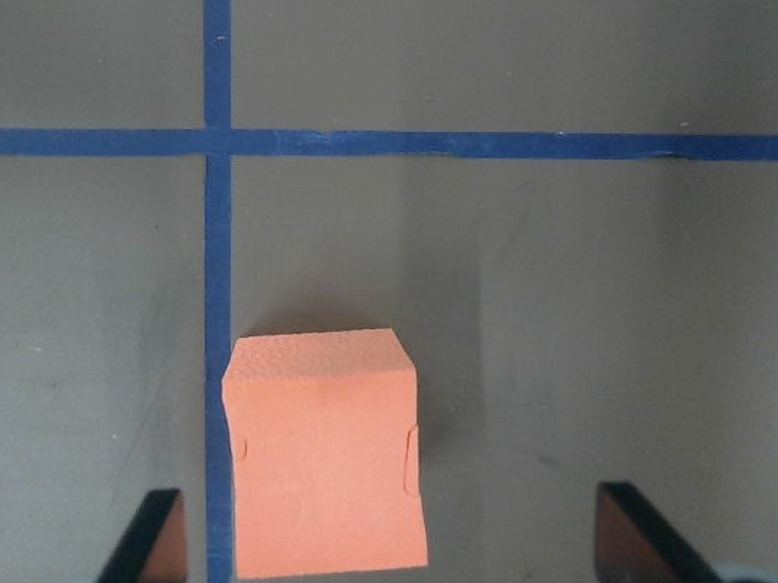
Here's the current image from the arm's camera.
Which way must you shift to be aligned with the orange block: left or right?
A. right B. left
B
